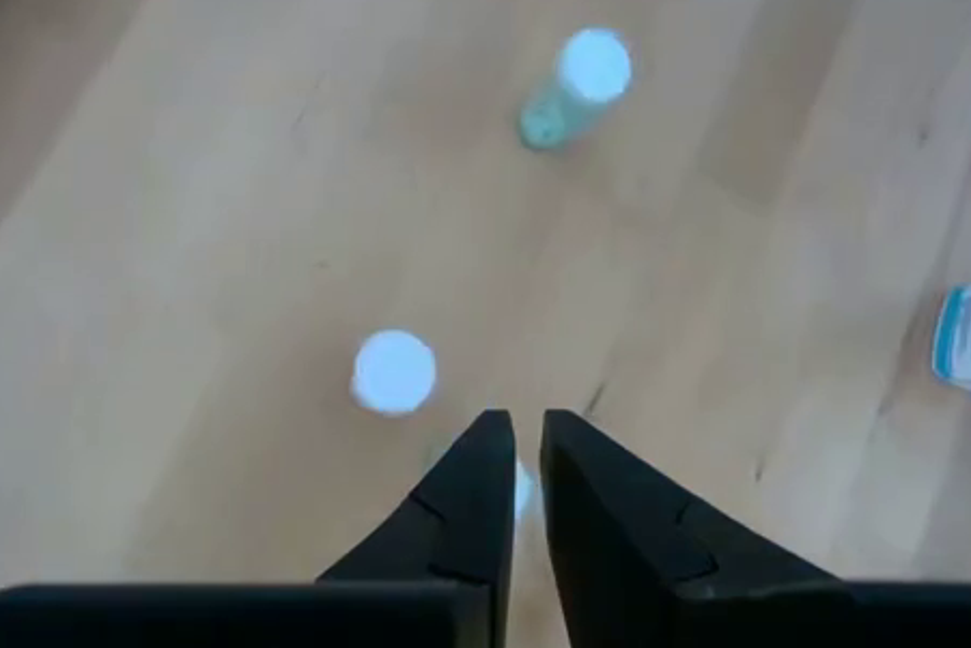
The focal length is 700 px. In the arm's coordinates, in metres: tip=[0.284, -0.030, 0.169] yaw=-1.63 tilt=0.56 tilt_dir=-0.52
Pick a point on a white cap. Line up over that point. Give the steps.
White cap: pixel (397, 367)
Spot straight below the gripper: (367, 437)
Offset right in the image ≈ 0.001 m
Offset up in the image ≈ 0.023 m
Image right, in the arm's axes = (cos(yaw), sin(yaw)) = (cos(-1.63), sin(-1.63)) = (-0.059, -0.998)
Image up, in the arm's axes = (-sin(yaw), cos(yaw)) = (0.998, -0.059)
Move = offset right × image right + offset up × image up = 0.001 × (-0.059, -0.998) + 0.023 × (0.998, -0.059) = (0.023, -0.002) m
Goal = tip + move = (0.284, -0.030) + (0.023, -0.002) = (0.307, -0.032) m
Distance to move = √(0.023² + (-0.002)²) = 0.023 m
Lined up before the move (within 0.02 m)? 0.023 ≥ 0.02, so no
